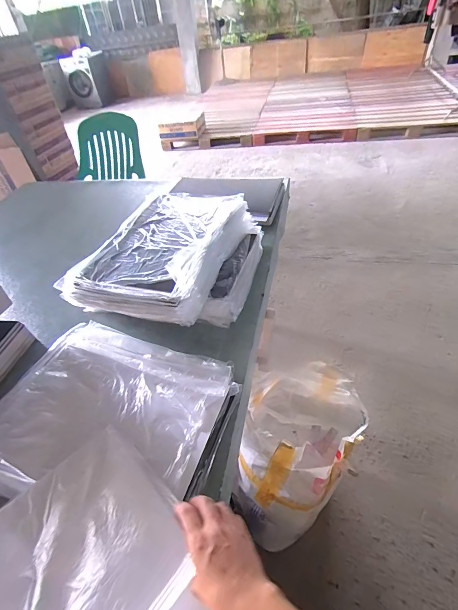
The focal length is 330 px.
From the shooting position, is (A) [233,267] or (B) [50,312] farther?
(B) [50,312]

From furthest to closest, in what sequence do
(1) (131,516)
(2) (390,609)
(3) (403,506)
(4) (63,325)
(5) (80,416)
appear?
1. (3) (403,506)
2. (2) (390,609)
3. (4) (63,325)
4. (5) (80,416)
5. (1) (131,516)

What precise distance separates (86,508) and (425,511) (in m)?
1.226

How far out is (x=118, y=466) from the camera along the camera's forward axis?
0.515 m

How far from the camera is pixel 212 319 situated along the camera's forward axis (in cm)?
73.2

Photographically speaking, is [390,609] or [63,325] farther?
[390,609]

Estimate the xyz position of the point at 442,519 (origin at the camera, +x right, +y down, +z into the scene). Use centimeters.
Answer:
(74.4, 74.9, 115.1)

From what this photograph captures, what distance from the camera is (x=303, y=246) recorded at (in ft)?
7.937

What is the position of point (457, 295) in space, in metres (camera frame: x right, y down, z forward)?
(1.347, -0.056, 1.949)

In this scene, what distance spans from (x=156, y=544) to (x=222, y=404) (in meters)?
0.218

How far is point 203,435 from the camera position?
1.747 feet

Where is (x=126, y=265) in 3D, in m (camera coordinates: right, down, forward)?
(-0.228, -0.088, 0.733)

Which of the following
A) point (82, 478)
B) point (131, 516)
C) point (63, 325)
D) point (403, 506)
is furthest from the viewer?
point (403, 506)

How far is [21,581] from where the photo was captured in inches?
16.38

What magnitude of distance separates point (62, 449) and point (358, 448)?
117.8 cm

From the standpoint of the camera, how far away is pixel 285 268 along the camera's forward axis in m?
2.218

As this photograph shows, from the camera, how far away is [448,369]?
62.76 inches

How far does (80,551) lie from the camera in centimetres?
41.8

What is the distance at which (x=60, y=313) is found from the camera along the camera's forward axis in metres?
0.863

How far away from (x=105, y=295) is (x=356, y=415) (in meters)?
0.753

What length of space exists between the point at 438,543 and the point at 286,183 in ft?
4.439

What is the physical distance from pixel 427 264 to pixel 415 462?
4.685ft

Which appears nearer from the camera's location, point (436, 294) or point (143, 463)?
point (143, 463)
